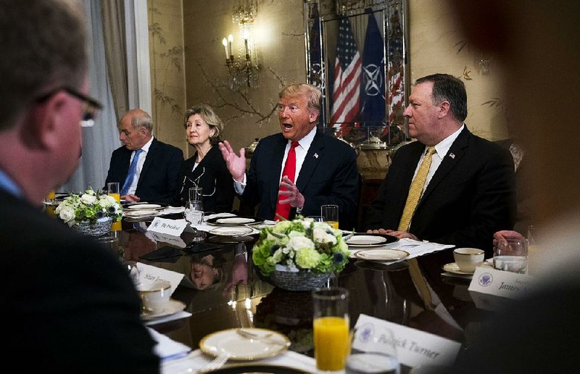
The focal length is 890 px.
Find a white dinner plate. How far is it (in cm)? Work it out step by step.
Location: (244, 343)
Edge pixels: (199, 344), (289, 344)
Apparent size = 289 - 199 = 90 px
Actual size ≈ 15.3 cm
Depth = focal length · actual size / apparent size = 890 · 15.3 / 90 = 151.3 cm
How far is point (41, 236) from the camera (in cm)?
109.4
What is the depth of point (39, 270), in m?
1.08
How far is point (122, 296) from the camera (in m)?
1.13
